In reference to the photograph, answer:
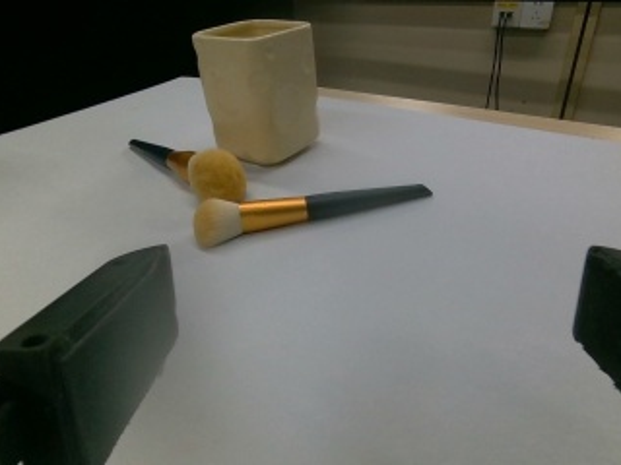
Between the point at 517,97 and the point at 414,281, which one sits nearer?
the point at 414,281

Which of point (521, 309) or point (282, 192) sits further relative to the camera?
point (282, 192)

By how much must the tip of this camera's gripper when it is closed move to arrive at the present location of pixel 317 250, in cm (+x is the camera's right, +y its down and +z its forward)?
(-1.1, 0.5, 15.8)

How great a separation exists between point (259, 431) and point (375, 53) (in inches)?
62.81

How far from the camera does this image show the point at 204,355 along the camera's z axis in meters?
0.21

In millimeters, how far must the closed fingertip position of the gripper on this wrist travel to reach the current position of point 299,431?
97

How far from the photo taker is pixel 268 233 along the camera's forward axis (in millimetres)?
292

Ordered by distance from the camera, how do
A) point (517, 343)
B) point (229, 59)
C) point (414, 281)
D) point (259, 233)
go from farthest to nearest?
point (229, 59) > point (259, 233) > point (414, 281) > point (517, 343)

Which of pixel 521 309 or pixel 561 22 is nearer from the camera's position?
pixel 521 309

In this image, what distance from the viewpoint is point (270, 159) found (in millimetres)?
373

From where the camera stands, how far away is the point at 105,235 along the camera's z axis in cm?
31.0

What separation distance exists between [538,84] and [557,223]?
1287 millimetres

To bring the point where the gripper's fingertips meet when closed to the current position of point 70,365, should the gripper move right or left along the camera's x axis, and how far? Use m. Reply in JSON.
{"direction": "left", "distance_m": 0.049}

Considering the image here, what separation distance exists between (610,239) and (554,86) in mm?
1292

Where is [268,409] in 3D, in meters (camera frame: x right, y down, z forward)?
(-0.017, 0.076, 0.181)

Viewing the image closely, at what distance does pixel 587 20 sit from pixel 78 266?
1445mm

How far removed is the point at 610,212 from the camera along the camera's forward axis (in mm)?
271

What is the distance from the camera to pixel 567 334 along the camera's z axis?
0.19 meters

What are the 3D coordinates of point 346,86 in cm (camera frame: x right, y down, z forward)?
(14.7, -59.1, 169.2)

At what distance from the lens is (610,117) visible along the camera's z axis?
125.6 centimetres

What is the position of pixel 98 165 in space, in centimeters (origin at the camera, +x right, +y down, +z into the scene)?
(-20.5, -6.5, 42.0)

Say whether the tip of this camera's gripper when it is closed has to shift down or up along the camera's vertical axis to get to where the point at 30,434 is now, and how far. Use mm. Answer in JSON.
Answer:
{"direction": "down", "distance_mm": 22}

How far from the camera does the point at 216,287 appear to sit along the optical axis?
0.25 metres

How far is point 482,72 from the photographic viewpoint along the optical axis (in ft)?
4.54

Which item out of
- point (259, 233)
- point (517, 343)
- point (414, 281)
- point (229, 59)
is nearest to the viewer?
point (517, 343)

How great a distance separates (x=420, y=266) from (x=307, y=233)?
81 mm

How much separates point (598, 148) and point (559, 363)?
0.26 m
